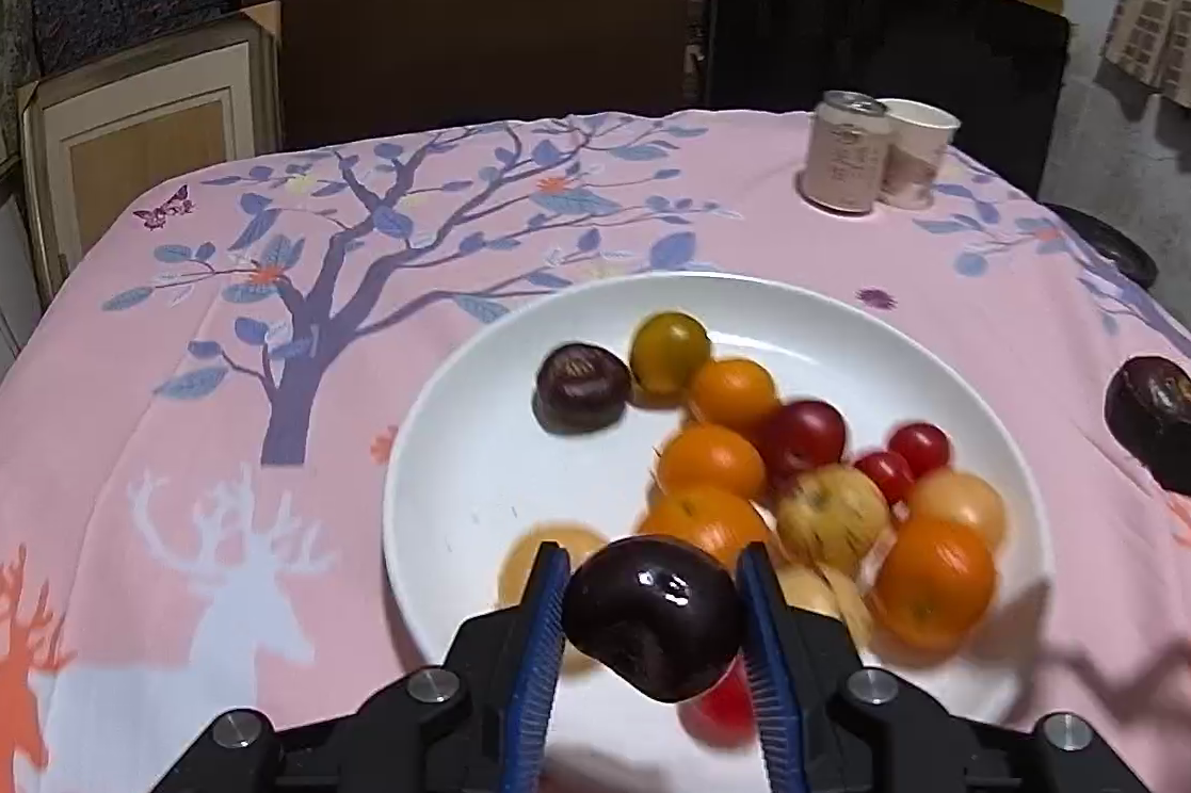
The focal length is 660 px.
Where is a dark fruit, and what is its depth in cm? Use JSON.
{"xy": [655, 630], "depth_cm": 10.3}
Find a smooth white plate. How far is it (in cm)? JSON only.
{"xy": [468, 468], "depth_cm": 25.5}
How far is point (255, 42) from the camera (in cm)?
93.7
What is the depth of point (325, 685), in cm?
19.1
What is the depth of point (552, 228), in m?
0.438
